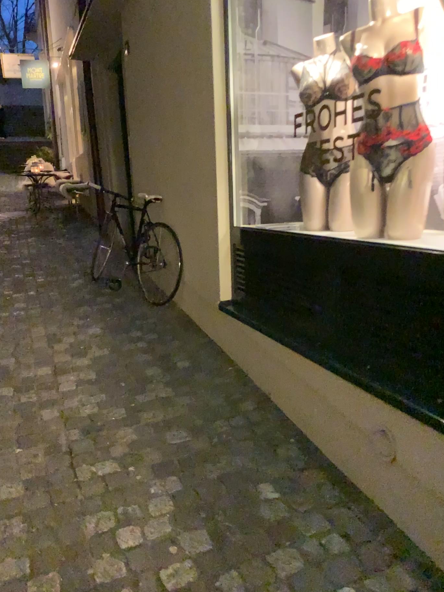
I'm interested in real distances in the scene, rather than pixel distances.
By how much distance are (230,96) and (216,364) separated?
5.07 feet

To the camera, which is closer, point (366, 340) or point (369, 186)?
point (366, 340)

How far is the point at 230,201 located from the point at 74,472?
1704mm

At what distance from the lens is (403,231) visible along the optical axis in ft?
6.91

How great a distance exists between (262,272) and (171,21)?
2062 millimetres

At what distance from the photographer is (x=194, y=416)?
2499mm

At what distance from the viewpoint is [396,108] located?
201 cm

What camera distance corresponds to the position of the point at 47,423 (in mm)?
2455

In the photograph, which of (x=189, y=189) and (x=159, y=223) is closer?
(x=189, y=189)

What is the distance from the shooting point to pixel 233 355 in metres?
3.06

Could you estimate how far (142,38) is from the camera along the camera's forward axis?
4.44m

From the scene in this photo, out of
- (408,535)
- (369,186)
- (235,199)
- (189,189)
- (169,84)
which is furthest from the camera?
(169,84)

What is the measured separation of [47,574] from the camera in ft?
5.29

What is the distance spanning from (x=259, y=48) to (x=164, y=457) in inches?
92.2

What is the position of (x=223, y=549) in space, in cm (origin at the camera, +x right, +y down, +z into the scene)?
(0, 83, 169)

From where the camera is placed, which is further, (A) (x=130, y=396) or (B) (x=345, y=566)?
(A) (x=130, y=396)

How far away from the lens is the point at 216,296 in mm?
3311

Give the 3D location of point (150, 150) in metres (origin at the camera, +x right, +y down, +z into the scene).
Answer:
(-0.62, -1.26, 4.45)

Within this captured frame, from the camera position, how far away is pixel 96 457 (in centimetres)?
219

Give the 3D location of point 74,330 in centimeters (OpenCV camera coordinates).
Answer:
(-104, 25, 365)

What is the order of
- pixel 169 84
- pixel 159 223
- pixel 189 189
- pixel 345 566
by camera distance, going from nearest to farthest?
pixel 345 566, pixel 189 189, pixel 169 84, pixel 159 223

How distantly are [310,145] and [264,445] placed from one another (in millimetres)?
1472

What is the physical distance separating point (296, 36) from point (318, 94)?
0.76 metres
